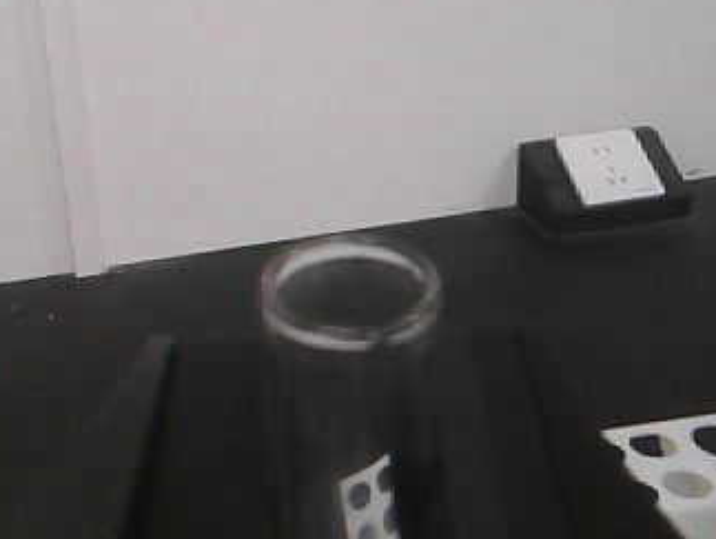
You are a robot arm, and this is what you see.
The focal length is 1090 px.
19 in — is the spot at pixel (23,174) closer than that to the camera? no
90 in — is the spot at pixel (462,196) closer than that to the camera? yes
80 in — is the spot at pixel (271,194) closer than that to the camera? yes
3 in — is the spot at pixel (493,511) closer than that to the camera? no
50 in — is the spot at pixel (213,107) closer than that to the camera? yes
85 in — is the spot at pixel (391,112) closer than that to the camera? yes
